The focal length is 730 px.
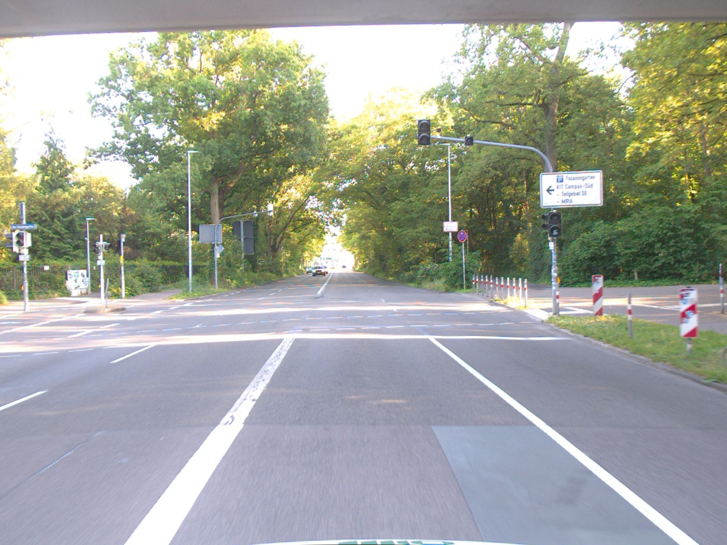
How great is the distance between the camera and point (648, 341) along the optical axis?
13.8 metres

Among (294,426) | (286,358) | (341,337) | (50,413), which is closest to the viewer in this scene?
(294,426)

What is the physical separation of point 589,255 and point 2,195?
30.7 meters

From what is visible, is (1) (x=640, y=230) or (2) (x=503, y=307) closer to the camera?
(2) (x=503, y=307)

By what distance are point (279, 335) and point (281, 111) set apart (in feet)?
121

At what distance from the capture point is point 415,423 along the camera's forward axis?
23.4 feet

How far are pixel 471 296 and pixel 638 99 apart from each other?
13235 millimetres

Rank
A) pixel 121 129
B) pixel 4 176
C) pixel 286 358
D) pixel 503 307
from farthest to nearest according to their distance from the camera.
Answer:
pixel 121 129 → pixel 4 176 → pixel 503 307 → pixel 286 358

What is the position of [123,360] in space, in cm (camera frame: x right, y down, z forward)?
(-439, 153, 1341)

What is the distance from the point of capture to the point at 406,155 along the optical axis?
64015 mm

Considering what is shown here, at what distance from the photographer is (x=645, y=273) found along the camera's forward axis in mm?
39301

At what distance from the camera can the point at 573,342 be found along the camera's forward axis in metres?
15.2

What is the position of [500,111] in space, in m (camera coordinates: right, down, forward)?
(10.37, -11.63, 55.71)

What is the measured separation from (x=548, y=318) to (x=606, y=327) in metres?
4.15

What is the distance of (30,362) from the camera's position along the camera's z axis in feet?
46.4

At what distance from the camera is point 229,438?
6.50m

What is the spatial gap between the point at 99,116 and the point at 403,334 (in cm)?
4357

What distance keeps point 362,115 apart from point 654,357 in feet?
196

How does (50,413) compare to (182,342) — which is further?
(182,342)

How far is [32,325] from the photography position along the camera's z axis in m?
24.2

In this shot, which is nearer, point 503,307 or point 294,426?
point 294,426

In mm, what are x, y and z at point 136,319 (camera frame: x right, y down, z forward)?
(-7919, 1550, 25606)

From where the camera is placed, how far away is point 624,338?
1434 centimetres
